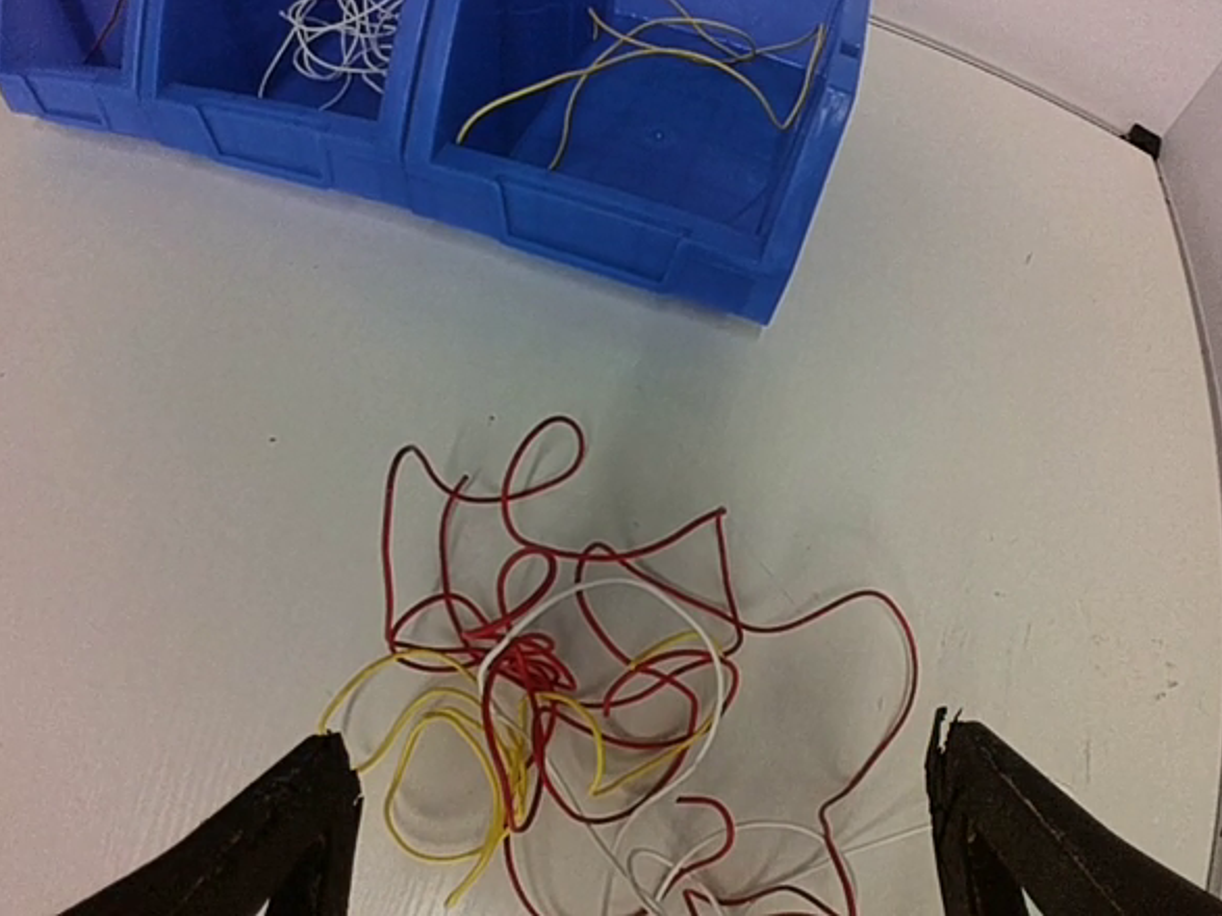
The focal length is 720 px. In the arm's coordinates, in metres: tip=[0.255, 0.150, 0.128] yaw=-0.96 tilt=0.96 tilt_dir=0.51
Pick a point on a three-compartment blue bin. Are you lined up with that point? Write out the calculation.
Three-compartment blue bin: pixel (486, 36)
Where the gripper would land if it went straight down: (586, 776)
Gap right in the picture ≈ -0.051 m
Gap up in the picture ≈ 0.252 m
Picture right, in the arm's axes = (cos(yaw), sin(yaw)) = (cos(-0.96), sin(-0.96)) = (0.574, -0.819)
Picture up, in the arm's axes = (-sin(yaw), cos(yaw)) = (0.819, 0.574)
Move = gap right × picture right + gap up × picture up = -0.051 × (0.574, -0.819) + 0.252 × (0.819, 0.574) = (0.177, 0.186) m
Target = tip + move = (0.255, 0.150) + (0.177, 0.186) = (0.432, 0.336) m
Length of the move = √(0.177² + 0.186²) = 0.257 m
Lined up (within 0.02 m)? 0.257 ≥ 0.02, so no
